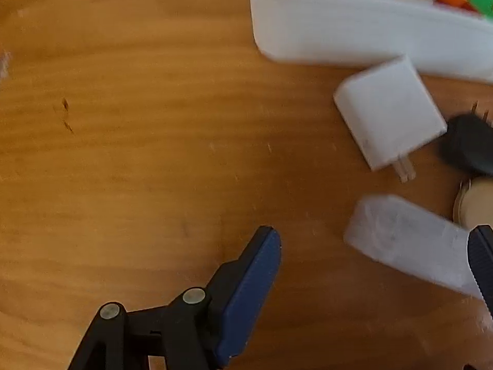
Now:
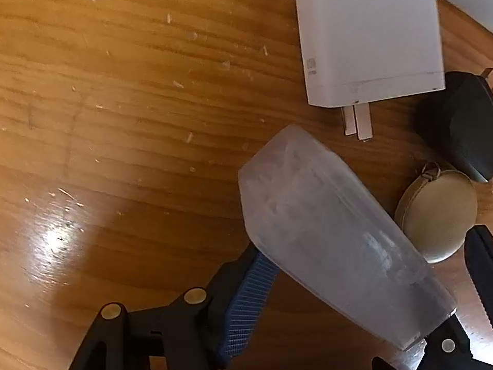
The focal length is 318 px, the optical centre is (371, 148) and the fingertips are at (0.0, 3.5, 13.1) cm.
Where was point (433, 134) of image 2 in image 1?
[456, 160]
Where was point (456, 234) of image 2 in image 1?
out of view
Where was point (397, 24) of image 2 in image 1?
[402, 104]
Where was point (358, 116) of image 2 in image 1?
[404, 165]
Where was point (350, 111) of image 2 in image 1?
[398, 164]
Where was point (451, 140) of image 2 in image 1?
[468, 160]
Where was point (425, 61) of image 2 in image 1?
[429, 117]
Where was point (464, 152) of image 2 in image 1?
[480, 164]
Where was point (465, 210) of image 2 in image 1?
out of view
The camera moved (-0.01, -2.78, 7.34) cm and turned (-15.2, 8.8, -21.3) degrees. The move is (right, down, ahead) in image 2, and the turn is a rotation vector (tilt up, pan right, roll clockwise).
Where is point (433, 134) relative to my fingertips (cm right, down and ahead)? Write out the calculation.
Same point in image 1: (456, 160)
Lens distortion: small
With the camera's turn undone = (456, 160) rotated by (15.2, -8.8, 21.3) degrees = (413, 98)
Parallax in y = 98 - 134 = -36 px
Pixels from centre = 98 - 148 = -50 px
Depth = (focal length · move down - pixels from centre · move ahead) / parallax = (318 · (-2.78) - (-50) · 7.34) / (-36) = (-884.04 - (-367)) / (-36) = -517.04 / (-36) = 14.4 cm
Right of the camera = (x - centre x) · depth / focal length = (433 - 371) · 14.4 / 318 = 2.8 cm
Down from the camera = (y - centre y) · depth / focal length = (134 - 148) · 14.4 / 318 = -0.6 cm
From the fingertips = (right, down, depth) - fingertips = (2.8, -0.6, 14.4) - (0.0, 3.5, 13.1) = (2.8, -4.1, 1.3) cm
Between the fingers? no
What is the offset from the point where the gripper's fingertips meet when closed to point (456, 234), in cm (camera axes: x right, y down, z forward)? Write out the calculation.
Same point in image 1: out of view, so can't triangulate
Depth by eye ≈ 16.8 cm
Right of the camera ≈ 4.7 cm
Down from the camera ≈ 4.8 cm
From the fingertips = (right, down, depth) - fingertips = (4.7, 4.8, 16.8) - (0.0, 3.5, 13.1) = (4.7, 1.3, 3.7) cm
Between the fingers? no
